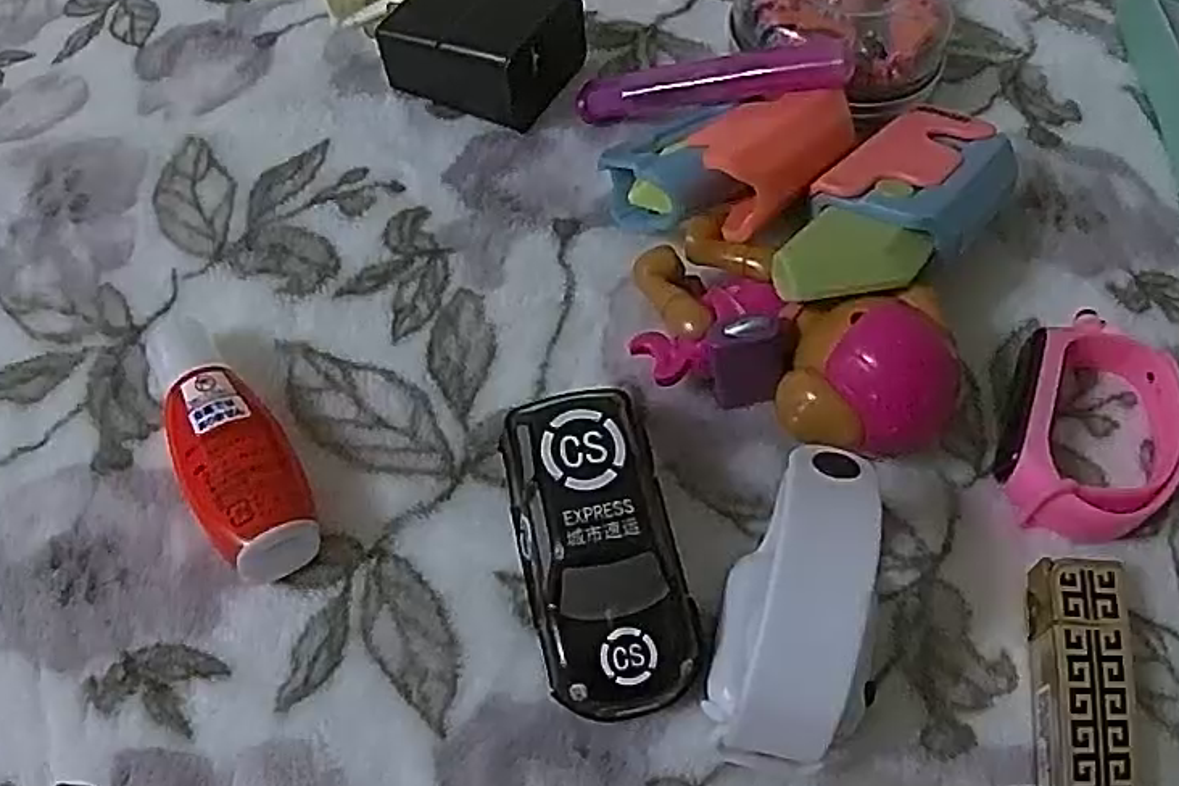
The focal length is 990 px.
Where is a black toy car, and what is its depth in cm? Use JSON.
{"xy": [612, 609], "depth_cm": 19.7}
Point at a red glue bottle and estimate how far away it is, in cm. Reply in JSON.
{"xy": [237, 471], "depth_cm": 21.6}
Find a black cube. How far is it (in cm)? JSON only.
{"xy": [469, 41], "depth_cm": 26.0}
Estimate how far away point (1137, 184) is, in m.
0.26
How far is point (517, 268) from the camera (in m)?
0.26
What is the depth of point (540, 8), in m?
0.26
